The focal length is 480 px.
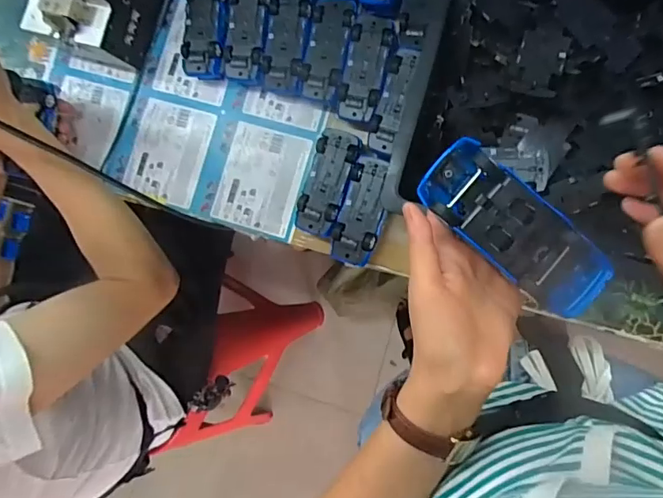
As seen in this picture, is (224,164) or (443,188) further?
(224,164)

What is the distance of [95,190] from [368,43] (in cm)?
36.8

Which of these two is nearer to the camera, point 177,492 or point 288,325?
point 288,325

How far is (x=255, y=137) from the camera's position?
0.666 meters

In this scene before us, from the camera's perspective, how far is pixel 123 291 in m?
0.615

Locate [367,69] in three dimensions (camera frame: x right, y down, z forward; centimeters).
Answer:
(4.6, -22.5, 58.4)

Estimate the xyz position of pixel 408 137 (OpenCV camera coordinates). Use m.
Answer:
(0.085, -0.122, 0.510)

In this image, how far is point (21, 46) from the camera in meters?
0.838

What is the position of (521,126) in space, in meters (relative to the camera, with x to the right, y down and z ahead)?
(0.212, -0.137, 0.502)

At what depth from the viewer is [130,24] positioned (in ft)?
2.258

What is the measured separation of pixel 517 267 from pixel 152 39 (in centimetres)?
65.7

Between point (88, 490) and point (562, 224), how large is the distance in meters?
0.705

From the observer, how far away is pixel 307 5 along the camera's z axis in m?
0.612

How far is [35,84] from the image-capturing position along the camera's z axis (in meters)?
0.709

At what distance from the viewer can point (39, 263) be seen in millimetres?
994

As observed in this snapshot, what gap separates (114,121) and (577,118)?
2.096 feet

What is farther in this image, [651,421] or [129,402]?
[129,402]

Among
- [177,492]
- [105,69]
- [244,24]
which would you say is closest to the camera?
[244,24]

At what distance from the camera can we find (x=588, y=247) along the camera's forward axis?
29.1cm

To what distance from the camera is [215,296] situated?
92.5 centimetres

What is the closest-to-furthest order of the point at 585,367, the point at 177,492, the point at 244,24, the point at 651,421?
the point at 651,421 → the point at 585,367 → the point at 244,24 → the point at 177,492

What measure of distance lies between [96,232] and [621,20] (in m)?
0.649

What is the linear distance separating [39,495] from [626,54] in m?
0.817
